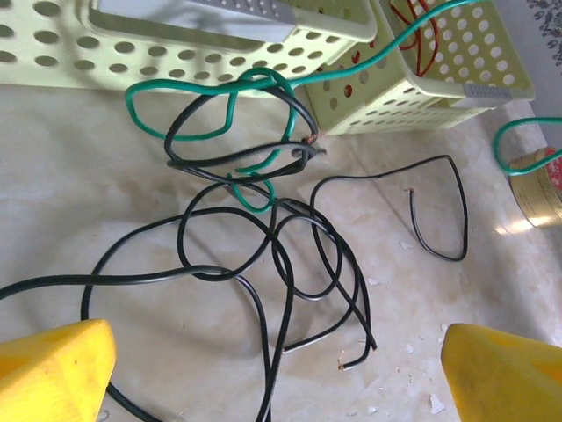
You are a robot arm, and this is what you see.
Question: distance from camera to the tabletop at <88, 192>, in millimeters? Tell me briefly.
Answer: Maybe 163 millimeters.

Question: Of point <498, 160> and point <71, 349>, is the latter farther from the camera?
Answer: No

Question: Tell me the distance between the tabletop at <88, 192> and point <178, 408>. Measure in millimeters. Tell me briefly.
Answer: Around 108 millimeters.

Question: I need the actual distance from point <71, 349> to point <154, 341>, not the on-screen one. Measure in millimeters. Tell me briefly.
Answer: Looks like 86 millimeters.

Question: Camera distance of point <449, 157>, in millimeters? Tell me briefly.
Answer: It's about 355 millimeters away.

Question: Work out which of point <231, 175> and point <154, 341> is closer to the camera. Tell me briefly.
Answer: Point <154, 341>.

